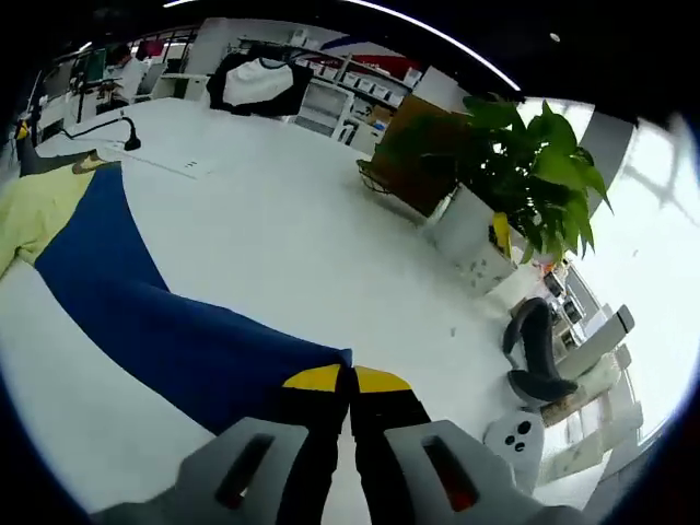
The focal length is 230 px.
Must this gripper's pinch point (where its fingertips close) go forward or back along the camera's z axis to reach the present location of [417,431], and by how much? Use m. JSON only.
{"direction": "back", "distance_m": 0.075}

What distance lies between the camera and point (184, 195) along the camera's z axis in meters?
0.230

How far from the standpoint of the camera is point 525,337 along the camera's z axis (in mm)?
293

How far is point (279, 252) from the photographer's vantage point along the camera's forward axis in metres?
0.234

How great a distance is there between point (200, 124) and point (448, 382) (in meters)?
0.743

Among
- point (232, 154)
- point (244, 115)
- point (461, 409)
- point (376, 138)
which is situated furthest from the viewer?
point (376, 138)

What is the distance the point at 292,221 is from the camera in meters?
0.284

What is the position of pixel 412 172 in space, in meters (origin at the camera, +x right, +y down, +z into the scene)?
(0.155, -0.213, 0.504)

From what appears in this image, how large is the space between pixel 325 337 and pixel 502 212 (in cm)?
31.6

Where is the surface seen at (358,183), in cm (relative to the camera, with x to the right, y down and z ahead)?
(2.4, -17.7, 49.8)

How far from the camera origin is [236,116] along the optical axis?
59.9 centimetres

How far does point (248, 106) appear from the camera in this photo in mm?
652

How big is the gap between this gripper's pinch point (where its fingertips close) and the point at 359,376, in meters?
0.036

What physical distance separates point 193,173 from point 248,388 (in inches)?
12.41

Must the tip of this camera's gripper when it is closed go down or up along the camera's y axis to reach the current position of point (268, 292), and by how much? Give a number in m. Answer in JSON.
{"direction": "up", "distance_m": 0.028}

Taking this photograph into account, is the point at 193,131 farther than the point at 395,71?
No

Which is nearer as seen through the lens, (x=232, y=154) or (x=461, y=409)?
(x=461, y=409)

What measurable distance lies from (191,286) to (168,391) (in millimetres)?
92

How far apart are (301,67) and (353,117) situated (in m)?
1.818

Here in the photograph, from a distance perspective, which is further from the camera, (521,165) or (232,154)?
(232,154)

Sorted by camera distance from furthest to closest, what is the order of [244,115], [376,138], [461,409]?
[376,138] → [244,115] → [461,409]

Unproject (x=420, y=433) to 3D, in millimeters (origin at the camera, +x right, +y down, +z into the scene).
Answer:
(21, 50, 51)

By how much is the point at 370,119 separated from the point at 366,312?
8.998ft

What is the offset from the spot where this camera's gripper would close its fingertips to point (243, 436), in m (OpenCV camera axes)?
(-0.041, -0.005, -0.081)

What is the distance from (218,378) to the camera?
0.341ft

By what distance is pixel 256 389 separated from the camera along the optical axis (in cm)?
10.5

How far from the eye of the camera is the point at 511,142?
0.268 metres
